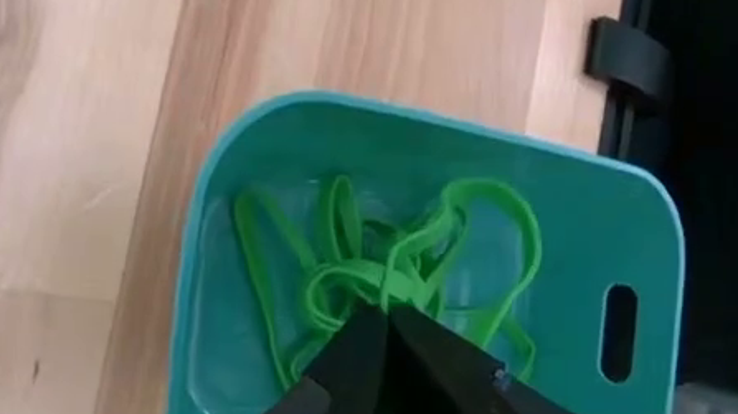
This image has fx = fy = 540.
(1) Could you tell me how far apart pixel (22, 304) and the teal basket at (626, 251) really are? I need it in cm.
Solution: 18.7 centimeters
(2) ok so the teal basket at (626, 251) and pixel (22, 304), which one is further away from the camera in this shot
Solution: the teal basket at (626, 251)
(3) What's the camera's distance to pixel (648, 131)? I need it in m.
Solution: 0.265 meters
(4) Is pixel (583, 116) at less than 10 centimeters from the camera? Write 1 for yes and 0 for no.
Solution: 0
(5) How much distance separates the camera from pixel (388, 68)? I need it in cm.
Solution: 19.6 centimeters
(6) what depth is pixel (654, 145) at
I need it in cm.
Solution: 26.8 centimeters
